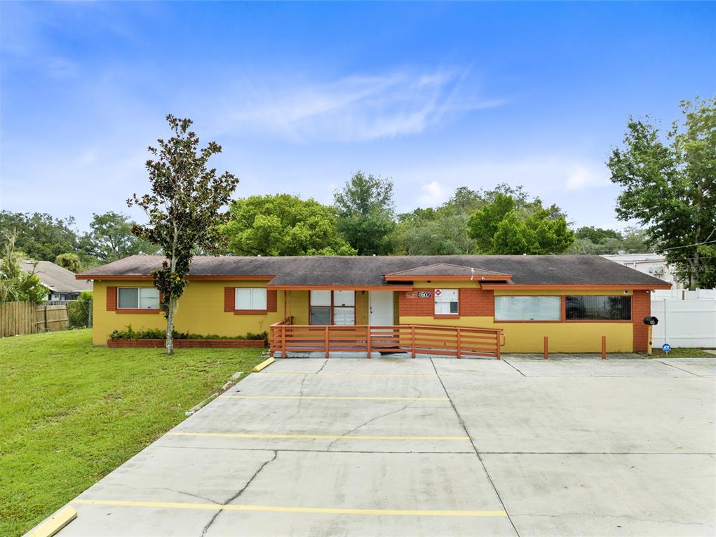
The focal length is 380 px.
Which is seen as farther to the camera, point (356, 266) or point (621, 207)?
point (621, 207)

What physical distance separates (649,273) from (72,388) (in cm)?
3968

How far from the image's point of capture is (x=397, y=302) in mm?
15266

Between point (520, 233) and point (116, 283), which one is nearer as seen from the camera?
point (116, 283)

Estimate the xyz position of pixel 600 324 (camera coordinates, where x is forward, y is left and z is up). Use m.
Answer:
(13.99, -8.83, -2.05)

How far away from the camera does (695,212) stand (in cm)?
2023

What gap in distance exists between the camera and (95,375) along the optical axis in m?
10.8

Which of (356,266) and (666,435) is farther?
(356,266)

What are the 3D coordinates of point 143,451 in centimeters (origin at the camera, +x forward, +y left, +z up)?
(597, 333, -283)

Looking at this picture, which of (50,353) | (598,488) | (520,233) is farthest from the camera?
(520,233)

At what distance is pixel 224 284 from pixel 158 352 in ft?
11.5

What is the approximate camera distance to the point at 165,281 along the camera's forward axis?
1380 centimetres

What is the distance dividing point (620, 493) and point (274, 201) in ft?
113

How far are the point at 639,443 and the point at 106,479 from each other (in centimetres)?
798

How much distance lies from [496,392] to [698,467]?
3934 mm

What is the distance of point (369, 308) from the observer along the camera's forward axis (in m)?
15.4

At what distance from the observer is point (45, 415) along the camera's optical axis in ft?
25.2

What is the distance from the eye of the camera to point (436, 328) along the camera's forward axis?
1281 cm

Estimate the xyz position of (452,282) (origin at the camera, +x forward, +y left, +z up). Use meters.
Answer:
(13.98, -3.44, -0.49)

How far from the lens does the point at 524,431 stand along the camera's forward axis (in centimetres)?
675

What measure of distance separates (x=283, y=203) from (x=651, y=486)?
33.9m

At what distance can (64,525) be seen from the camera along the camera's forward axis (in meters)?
4.10

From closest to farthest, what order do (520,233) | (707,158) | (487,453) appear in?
(487,453) → (707,158) → (520,233)
